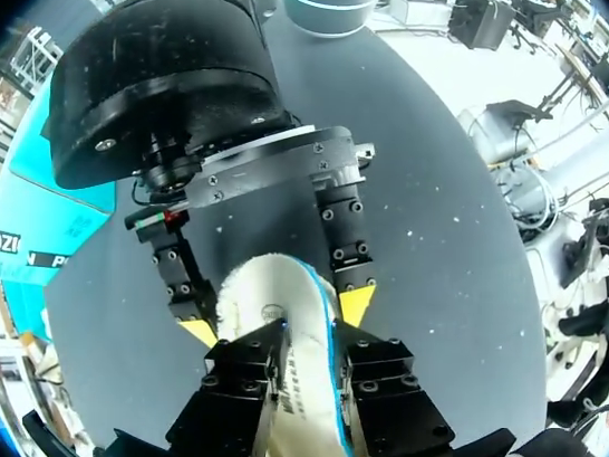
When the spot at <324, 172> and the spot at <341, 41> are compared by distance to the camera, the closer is the spot at <324, 172>.
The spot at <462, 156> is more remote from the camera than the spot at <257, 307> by 50 mm.
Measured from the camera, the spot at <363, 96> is 194 mm away.
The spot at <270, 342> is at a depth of 87 mm.
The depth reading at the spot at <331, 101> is 197 mm.
